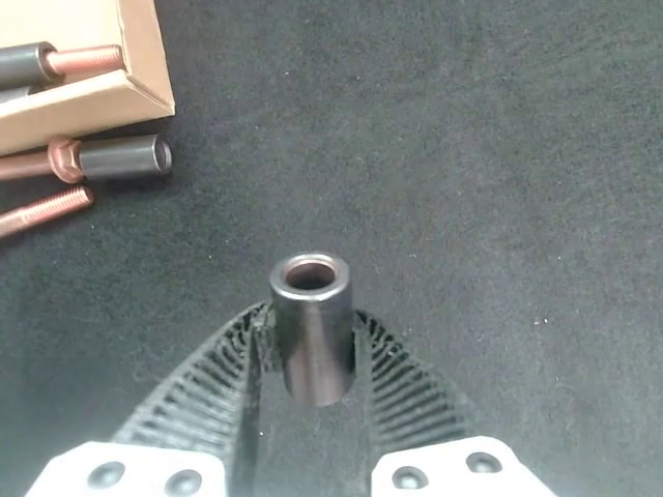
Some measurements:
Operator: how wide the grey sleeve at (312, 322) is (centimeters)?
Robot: 1.9 centimeters
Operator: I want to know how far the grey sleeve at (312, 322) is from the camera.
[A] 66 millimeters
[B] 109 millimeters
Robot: [B] 109 millimeters
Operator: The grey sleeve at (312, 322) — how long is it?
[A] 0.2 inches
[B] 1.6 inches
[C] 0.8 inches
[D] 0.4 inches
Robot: [B] 1.6 inches
